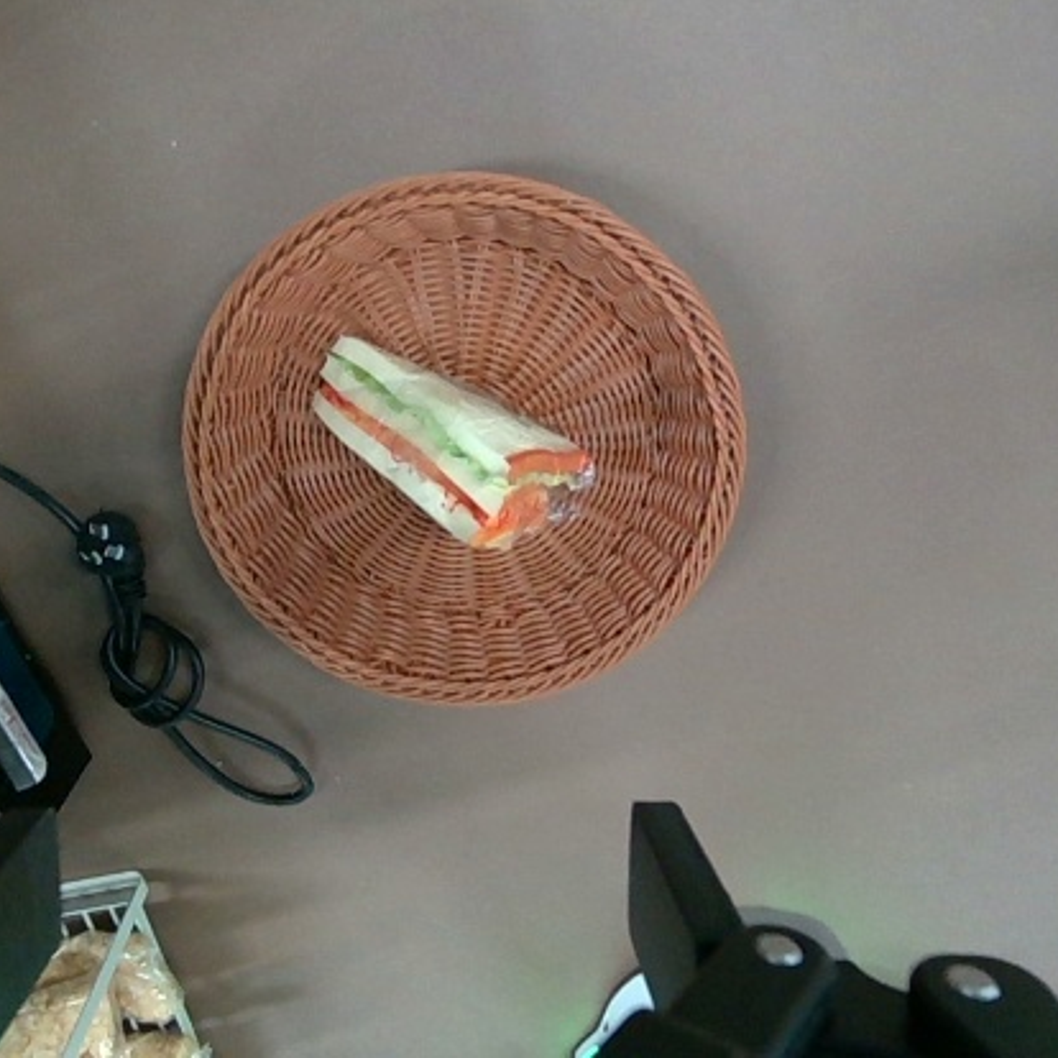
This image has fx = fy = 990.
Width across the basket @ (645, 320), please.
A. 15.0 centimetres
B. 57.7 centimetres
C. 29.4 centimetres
C.
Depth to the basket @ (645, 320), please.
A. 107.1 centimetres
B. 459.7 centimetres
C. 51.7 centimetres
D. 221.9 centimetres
C.
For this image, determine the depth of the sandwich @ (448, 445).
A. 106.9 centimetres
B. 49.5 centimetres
B.
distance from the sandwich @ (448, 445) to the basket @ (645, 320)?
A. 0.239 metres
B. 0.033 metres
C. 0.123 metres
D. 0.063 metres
C.
